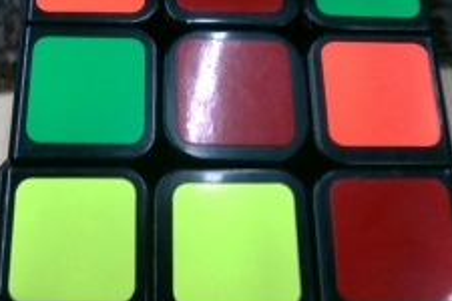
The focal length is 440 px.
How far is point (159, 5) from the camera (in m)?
0.077
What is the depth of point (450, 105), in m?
0.188
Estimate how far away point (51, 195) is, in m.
0.071
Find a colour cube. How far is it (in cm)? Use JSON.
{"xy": [234, 121], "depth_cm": 7.4}
